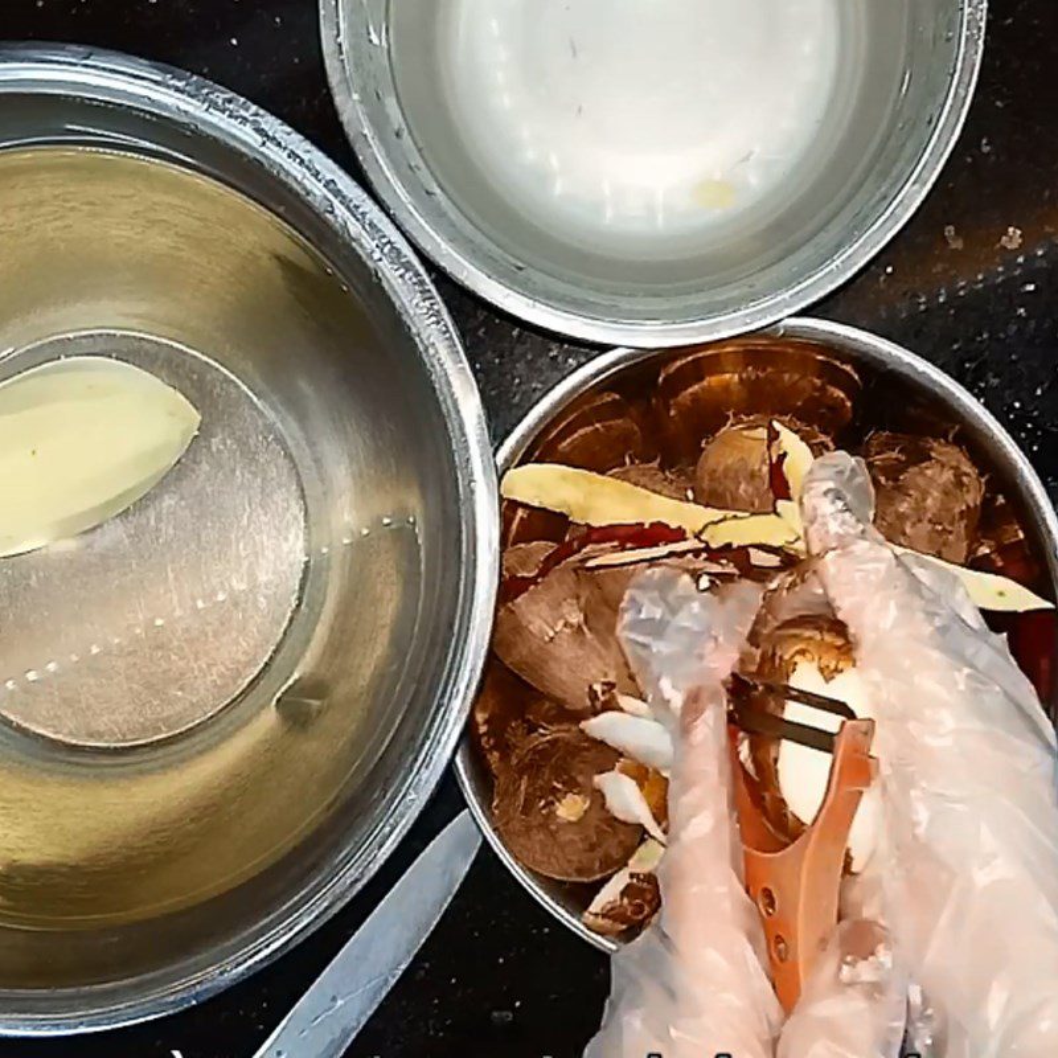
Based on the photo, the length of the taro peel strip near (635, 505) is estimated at 11.7cm.
